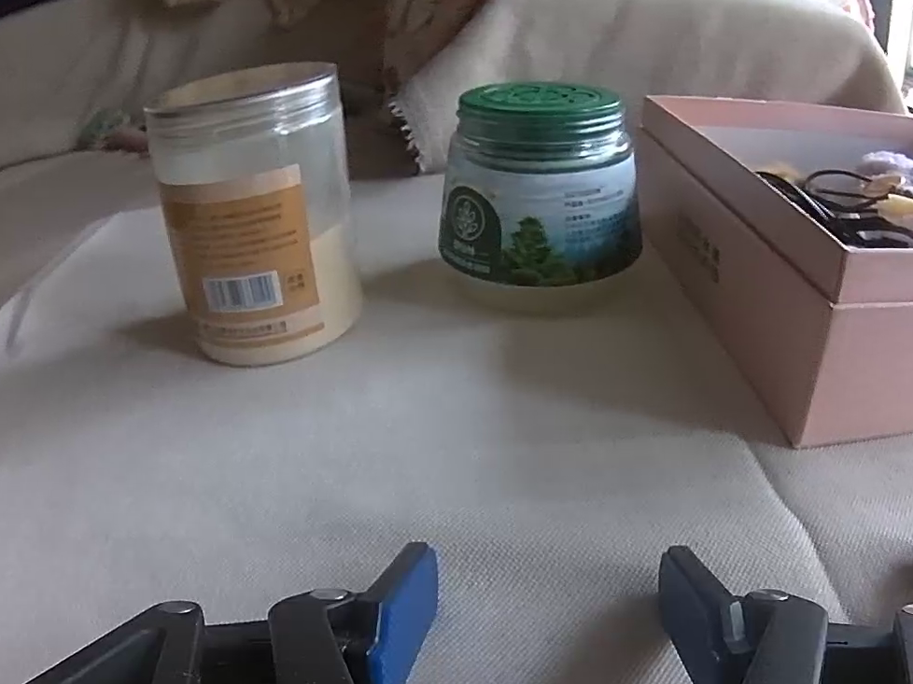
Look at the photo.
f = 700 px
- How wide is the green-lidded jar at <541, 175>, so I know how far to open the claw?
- 7.4 cm
